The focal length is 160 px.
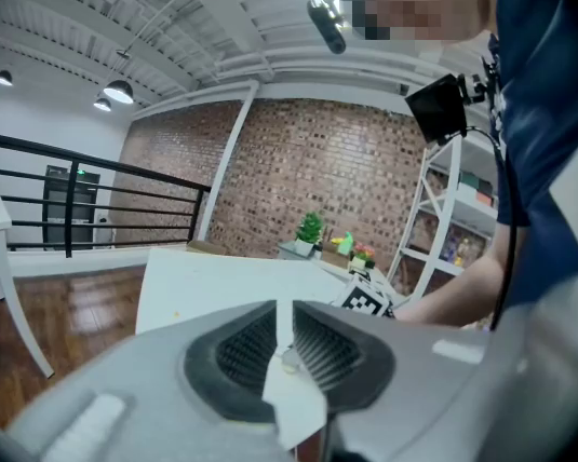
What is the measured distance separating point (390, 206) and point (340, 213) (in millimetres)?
478

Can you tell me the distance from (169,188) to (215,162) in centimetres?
118.8

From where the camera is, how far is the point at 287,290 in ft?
1.80

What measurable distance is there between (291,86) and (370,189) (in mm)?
1618

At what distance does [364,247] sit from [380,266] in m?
0.48

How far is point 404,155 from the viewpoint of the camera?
133.7 centimetres

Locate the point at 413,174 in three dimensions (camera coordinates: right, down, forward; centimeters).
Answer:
(120.4, -52.3, 132.3)

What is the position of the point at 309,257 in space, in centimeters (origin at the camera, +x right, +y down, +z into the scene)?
(13.7, 17.6, 107.8)

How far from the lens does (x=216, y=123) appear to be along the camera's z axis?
2018 mm

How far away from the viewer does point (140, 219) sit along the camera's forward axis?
267.8 centimetres

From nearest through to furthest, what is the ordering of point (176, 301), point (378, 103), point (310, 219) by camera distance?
point (176, 301)
point (310, 219)
point (378, 103)

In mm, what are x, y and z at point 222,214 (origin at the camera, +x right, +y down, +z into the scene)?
(-858, -211, 1973)

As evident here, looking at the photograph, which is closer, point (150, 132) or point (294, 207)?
point (294, 207)

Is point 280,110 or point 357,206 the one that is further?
point 280,110

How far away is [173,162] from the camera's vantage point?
2.34m

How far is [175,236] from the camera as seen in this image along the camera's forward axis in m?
2.29

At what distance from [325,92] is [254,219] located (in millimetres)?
1735

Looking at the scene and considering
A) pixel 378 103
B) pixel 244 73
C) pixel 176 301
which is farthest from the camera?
pixel 244 73

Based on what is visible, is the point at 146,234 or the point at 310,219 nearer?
the point at 310,219

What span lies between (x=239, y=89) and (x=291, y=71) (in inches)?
31.97

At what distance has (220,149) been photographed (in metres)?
1.99

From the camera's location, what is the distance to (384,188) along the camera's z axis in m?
1.42

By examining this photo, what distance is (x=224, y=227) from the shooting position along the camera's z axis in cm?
196.2
